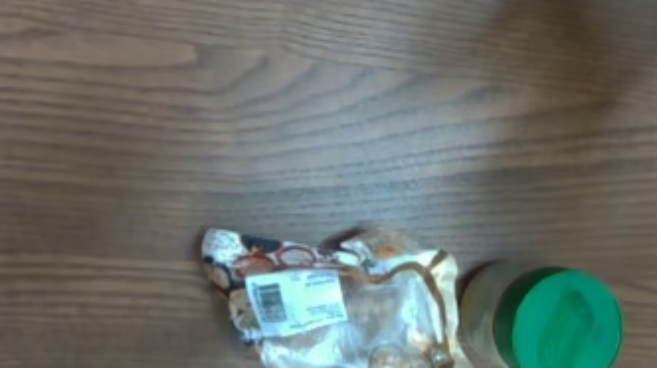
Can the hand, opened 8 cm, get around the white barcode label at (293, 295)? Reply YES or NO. YES
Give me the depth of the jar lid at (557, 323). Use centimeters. 34.2 cm
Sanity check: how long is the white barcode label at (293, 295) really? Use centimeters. 4.8 cm
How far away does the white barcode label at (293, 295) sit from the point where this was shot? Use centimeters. 34.6 cm
